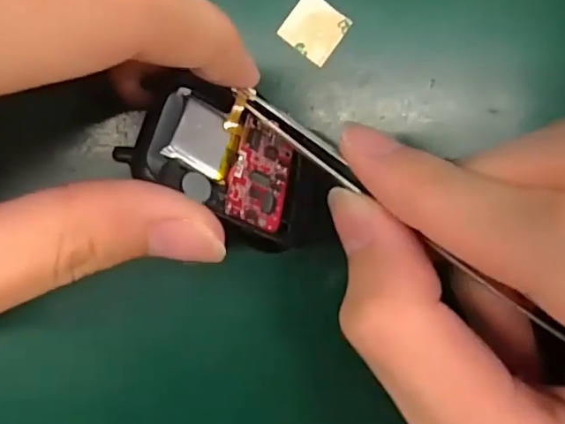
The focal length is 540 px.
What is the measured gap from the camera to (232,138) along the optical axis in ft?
0.43

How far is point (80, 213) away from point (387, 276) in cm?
6.3

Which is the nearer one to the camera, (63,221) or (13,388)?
(63,221)

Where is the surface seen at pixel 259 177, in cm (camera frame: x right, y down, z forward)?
(-0.6, -0.8, 13.1)

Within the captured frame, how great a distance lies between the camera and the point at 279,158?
136 mm

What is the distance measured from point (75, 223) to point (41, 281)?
0.49 inches

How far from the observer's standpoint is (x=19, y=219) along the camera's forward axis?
0.321ft

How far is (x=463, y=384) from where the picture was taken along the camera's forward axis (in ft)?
0.37

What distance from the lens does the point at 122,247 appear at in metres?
0.11

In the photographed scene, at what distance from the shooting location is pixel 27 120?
5.36 inches

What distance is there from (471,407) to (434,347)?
0.041 feet

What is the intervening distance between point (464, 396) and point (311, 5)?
0.327 ft

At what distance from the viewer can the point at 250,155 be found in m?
0.13

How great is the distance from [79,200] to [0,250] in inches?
0.65

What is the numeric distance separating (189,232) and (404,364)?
5.1 cm

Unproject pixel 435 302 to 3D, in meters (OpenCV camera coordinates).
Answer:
(0.031, 0.018, 0.117)

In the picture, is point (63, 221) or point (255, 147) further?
point (255, 147)

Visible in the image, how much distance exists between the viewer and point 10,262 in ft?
0.32

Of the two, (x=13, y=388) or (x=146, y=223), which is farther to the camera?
(x=13, y=388)

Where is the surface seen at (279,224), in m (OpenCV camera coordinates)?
(-0.001, 0.003, 0.130)

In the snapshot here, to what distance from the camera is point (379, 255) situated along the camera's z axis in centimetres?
11.9
